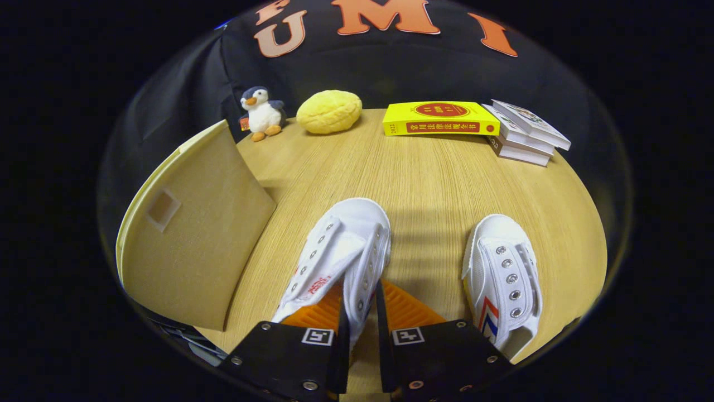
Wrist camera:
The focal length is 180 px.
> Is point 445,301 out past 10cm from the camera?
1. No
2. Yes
2.
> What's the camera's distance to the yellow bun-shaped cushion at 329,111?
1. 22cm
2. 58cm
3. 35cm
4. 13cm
3.
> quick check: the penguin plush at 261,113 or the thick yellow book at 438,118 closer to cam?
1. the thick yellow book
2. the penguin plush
1.
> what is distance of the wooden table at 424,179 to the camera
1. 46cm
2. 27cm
2.
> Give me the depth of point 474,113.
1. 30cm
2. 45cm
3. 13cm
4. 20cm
1.
